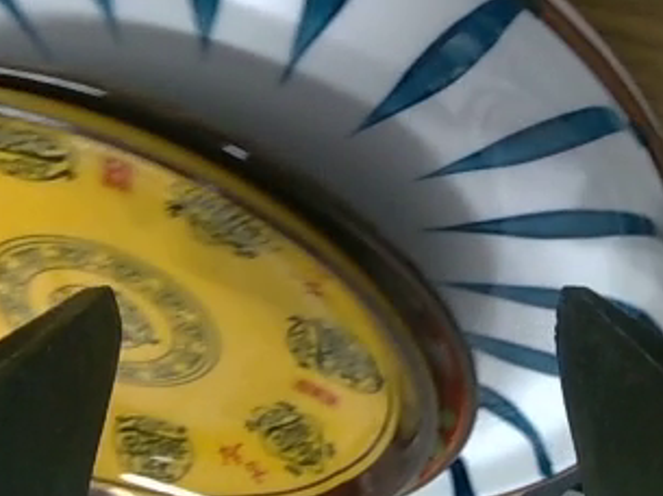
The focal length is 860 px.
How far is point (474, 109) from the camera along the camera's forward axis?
0.139 metres

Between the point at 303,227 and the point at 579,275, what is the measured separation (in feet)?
0.190

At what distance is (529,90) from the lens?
0.131 metres

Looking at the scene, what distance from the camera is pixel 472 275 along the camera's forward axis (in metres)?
0.172

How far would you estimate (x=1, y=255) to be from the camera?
0.185 metres

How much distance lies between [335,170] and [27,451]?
2.94 inches

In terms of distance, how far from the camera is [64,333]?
0.121m

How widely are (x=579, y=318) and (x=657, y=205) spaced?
1.15 inches

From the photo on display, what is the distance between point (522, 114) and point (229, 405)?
0.366 ft

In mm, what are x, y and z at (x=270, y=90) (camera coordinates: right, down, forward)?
(-10, -27, 146)

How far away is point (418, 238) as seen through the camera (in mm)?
168

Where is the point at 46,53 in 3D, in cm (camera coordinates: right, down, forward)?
(-5.0, -3.5, 15.1)

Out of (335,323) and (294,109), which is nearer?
(294,109)

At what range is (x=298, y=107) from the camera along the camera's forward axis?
14.8 cm

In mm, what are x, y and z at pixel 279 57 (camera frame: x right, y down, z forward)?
(-9, -32, 140)

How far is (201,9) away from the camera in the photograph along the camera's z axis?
136 mm

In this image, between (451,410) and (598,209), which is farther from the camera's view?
(451,410)

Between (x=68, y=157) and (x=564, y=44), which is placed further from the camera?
(x=68, y=157)

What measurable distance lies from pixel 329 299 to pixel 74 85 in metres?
0.061

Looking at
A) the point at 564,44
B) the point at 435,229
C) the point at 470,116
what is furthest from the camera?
the point at 435,229

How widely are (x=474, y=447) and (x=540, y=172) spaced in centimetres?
9.1

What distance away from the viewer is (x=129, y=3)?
0.451 ft

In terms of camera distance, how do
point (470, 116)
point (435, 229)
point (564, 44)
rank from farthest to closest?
point (435, 229) > point (470, 116) > point (564, 44)
